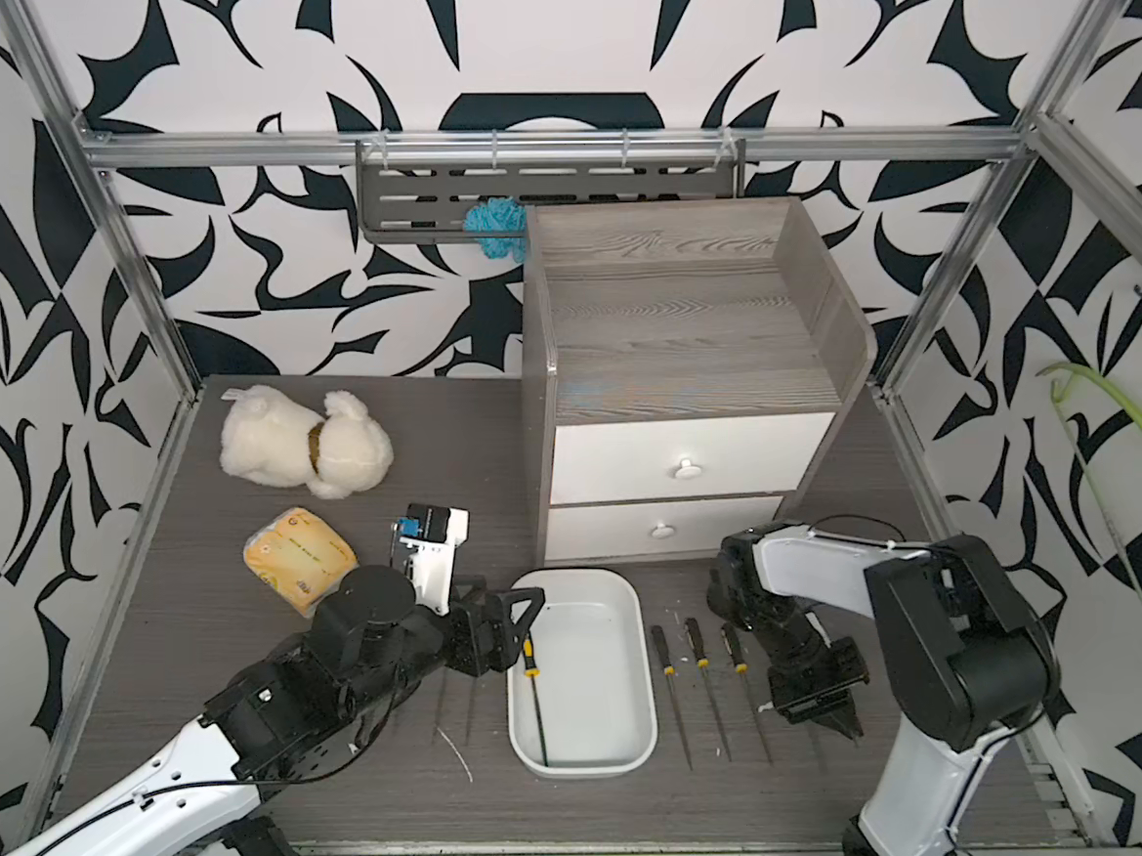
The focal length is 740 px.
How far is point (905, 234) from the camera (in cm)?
106.6
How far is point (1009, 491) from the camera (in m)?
1.007
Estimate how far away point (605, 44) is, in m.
0.868
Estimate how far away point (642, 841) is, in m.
0.799
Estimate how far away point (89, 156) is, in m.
0.936
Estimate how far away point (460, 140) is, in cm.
94.9
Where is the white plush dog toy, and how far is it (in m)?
(269, 439), 0.999 m
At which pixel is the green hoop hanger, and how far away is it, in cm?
(1066, 372), 85.5 cm
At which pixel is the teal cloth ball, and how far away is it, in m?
(500, 226), 0.921 m
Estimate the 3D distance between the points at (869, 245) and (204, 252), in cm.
97.1
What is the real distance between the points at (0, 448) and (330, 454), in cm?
37.8
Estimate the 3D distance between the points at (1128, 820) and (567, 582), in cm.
66.3
